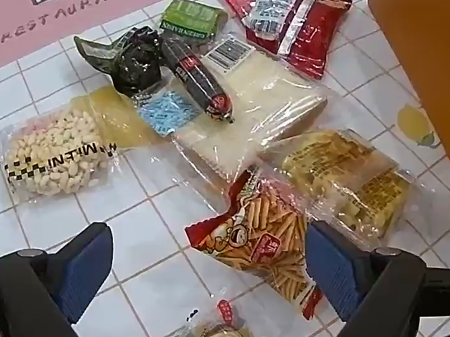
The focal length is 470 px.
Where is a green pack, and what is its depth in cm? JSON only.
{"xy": [193, 17], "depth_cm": 43.8}
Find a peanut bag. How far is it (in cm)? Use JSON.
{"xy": [57, 161], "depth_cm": 33.7}
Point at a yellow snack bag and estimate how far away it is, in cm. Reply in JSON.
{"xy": [345, 180], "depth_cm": 27.5}
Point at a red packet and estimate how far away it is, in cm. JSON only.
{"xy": [291, 19], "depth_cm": 41.8}
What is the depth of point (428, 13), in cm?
34.7
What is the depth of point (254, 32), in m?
0.422
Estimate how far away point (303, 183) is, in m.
0.277
